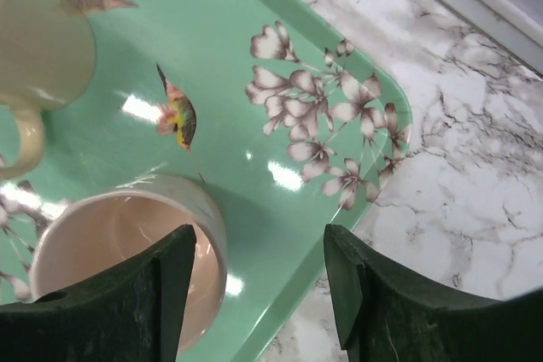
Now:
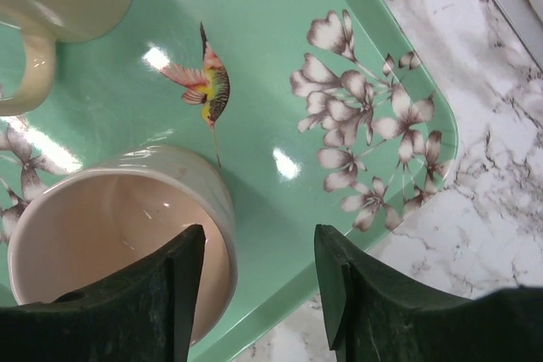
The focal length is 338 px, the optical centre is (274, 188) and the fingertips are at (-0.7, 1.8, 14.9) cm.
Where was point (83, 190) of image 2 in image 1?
[85, 224]
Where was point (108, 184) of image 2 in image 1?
[110, 218]
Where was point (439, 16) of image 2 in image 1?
[362, 4]
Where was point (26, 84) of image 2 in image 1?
[23, 152]
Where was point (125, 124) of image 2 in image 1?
[113, 166]
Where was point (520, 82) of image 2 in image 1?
[455, 41]
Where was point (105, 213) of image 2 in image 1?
[114, 246]
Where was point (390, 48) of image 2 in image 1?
[325, 42]
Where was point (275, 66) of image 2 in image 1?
[229, 84]
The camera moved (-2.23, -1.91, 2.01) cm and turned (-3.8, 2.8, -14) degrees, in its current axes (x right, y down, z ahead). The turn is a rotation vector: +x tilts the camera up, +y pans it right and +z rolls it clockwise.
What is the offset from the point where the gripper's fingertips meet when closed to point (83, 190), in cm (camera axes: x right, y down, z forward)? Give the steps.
In image 1: (85, 224)
Lens distortion: small
Corrected for the turn = (85, 224) rotated by (3.8, -2.8, 14) degrees = (62, 152)
Disparity in y = 152 − 190 = -38 px
Pixels from centre = 152 − 188 = -36 px
Depth = (focal length × move down − pixels from centre × move ahead) / disparity = (338 × (-1.91) − (-36) × 2.01) / (-38) = (-645.58 − (-72.36)) / (-38) = -573.22 / (-38) = 15.1 cm
Right of the camera ≈ -8.7 cm
Down from the camera ≈ 0.1 cm
Offset = (right, down, depth) − fingertips = (-8.7, 0.1, 15.1) − (-0.7, 1.8, 14.9) = (-8.0, -1.7, 0.2) cm
Between the fingers? no
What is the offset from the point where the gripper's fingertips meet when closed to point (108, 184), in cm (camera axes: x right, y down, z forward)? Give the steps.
In image 1: (110, 218)
Lens distortion: small
Corrected for the turn = (110, 218) rotated by (3.8, -2.8, 14) degrees = (89, 153)
Disparity in y = 153 − 184 = -31 px
Pixels from centre = 153 − 188 = -35 px
Depth = (focal length × move down − pixels from centre × move ahead) / disparity = (338 × (-1.91) − (-35) × 2.01) / (-31) = (-645.58 − (-70.35)) / (-31) = -575.23 / (-31) = 18.6 cm
Right of the camera = (x − centre x) × depth / focal length = (108 − 274) × 18.6 / 338 = -9.1 cm
Down from the camera = (y − centre y) × depth / focal length = (184 − 188) × 18.6 / 338 = -0.2 cm
Offset = (right, down, depth) − fingertips = (-9.1, -0.2, 18.6) − (-0.7, 1.8, 14.9) = (-8.4, -2.0, 3.7) cm
Between the fingers? no
